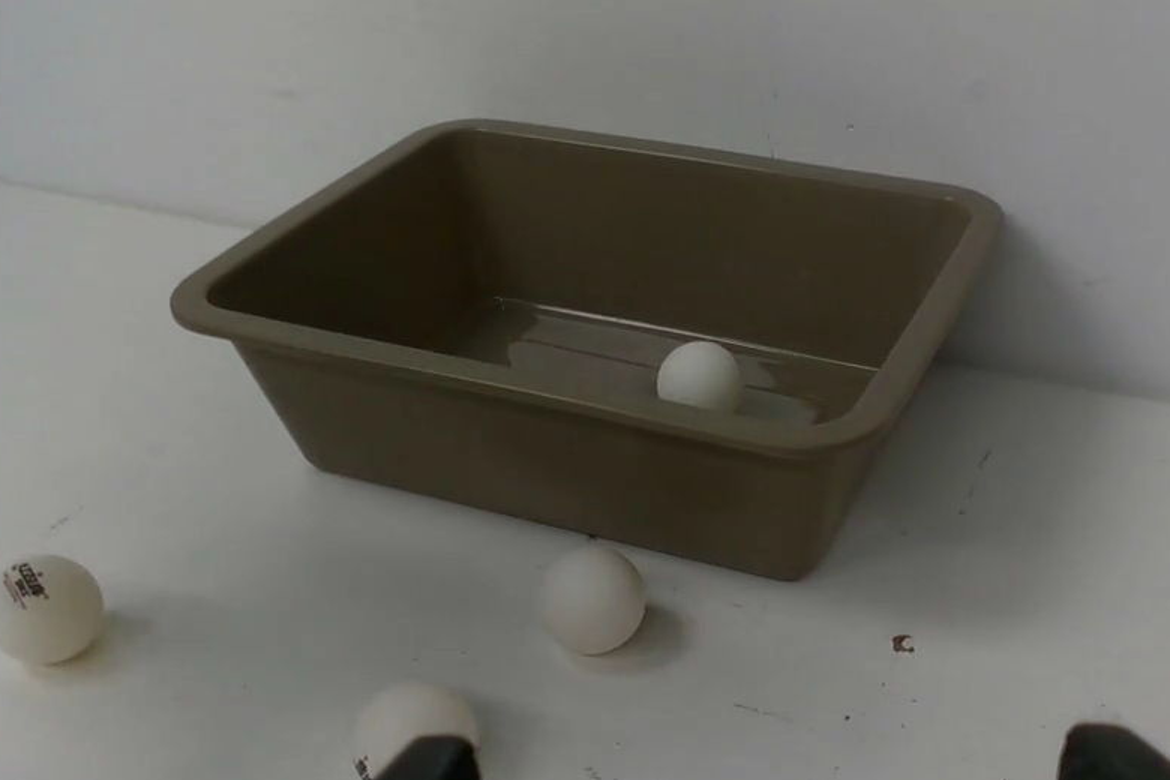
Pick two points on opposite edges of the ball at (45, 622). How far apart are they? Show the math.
Actual size ≈ 4.0 cm
Edge pixels: (45, 555), (45, 663)
Size in the image = 663 − 555 = 108 px
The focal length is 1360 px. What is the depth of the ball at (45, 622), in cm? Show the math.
Depth = focal length × actual size ÷ size in the image = 1360 × 4.0 ÷ 108 = 50.4 cm
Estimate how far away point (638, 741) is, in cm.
48.3
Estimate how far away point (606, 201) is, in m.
0.686
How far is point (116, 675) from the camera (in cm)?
51.8
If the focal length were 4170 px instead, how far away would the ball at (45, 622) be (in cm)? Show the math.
Depth = focal length × actual size ÷ size in the image = 4170 × 4.0 ÷ 108 = 154.4 cm
